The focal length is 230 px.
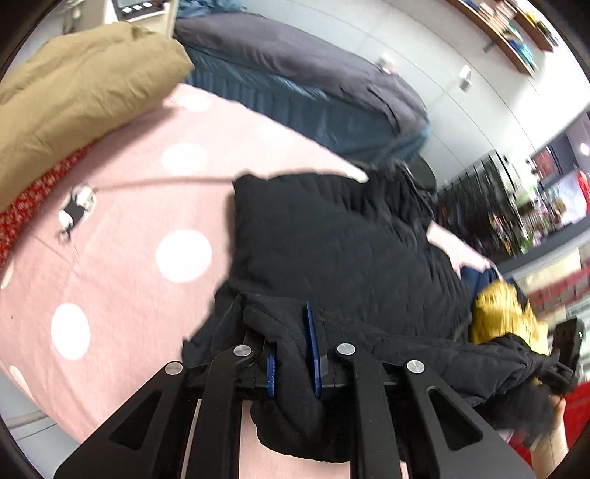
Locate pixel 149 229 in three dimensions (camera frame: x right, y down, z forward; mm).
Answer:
(-163, -20, 216)

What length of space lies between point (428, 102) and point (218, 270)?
153.6cm

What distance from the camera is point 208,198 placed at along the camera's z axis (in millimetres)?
259

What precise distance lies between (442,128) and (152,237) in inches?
63.77

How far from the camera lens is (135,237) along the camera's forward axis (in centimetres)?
20.6

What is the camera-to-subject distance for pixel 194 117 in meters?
0.302

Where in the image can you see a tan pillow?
(81, 92)

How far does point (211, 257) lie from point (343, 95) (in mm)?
755

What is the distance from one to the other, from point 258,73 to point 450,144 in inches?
49.90

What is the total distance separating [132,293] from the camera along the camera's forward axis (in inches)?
7.30

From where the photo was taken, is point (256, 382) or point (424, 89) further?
point (424, 89)

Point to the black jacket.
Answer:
(339, 254)

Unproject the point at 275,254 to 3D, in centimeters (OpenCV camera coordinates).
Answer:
(-1.7, 0.6, 19.3)

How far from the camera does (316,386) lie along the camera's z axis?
0.061 metres

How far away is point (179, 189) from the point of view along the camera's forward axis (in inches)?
9.74

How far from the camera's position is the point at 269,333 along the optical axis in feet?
0.271

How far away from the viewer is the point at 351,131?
0.782 m

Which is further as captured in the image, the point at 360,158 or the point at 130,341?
the point at 360,158

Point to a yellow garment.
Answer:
(505, 313)

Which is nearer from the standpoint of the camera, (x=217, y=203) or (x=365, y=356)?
(x=365, y=356)
